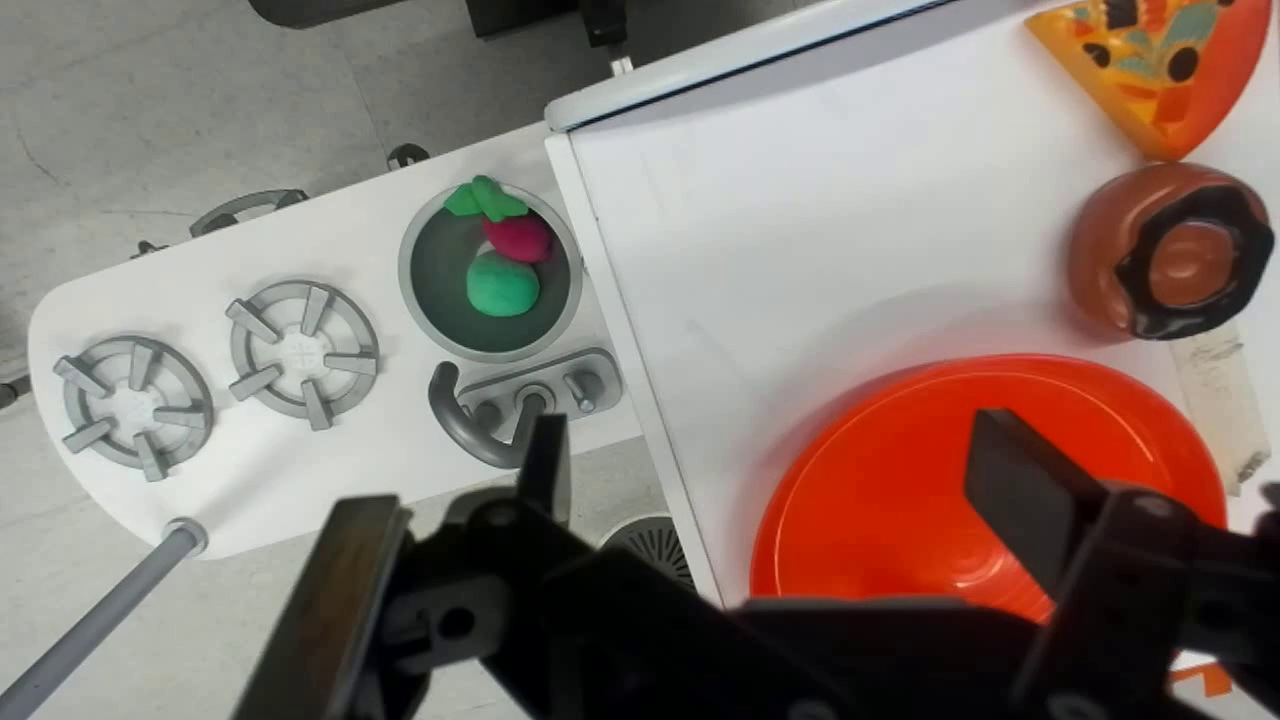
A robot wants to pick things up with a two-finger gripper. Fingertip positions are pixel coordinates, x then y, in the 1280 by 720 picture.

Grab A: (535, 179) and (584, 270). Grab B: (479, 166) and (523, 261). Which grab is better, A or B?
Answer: B

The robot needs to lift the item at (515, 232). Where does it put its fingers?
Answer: [[483, 240], [523, 180]]

